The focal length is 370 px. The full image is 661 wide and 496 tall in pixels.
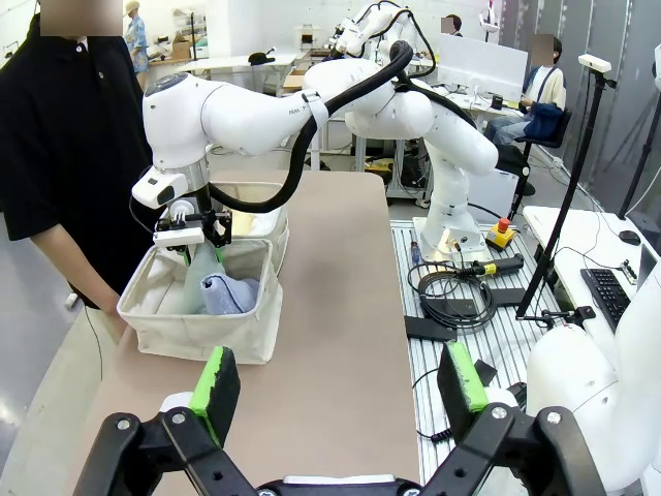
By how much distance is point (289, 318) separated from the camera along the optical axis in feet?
2.514

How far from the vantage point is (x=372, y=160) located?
3.094 meters

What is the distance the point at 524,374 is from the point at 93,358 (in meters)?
1.925

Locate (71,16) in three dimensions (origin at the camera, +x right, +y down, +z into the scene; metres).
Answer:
(-0.495, -0.456, 0.489)

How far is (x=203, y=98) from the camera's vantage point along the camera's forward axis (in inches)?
19.83

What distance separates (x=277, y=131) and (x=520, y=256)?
927 millimetres

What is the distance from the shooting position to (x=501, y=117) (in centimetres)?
233.2

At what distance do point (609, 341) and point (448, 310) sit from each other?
474mm

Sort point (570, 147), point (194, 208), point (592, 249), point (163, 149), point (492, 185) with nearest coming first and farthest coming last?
point (163, 149) < point (194, 208) < point (592, 249) < point (492, 185) < point (570, 147)

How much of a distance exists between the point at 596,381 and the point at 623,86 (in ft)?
10.919

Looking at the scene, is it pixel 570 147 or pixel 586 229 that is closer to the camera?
pixel 586 229

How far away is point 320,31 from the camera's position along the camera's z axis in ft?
12.487

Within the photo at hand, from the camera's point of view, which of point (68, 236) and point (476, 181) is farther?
point (476, 181)

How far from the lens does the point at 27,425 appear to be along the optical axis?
1.268 metres

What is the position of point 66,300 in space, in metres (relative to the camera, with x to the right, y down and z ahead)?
(-1.584, 0.284, 1.860)

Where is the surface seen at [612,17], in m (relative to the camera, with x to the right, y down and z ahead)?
(2.507, -2.085, 2.111)

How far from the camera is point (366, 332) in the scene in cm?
74.2

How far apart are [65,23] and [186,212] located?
1.590 feet

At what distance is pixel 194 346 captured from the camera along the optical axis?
25.72 inches

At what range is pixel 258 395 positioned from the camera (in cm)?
62.5

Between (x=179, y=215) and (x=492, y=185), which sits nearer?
(x=179, y=215)

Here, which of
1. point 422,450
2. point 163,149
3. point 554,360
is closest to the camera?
point 554,360

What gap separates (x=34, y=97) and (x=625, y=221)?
198.0cm
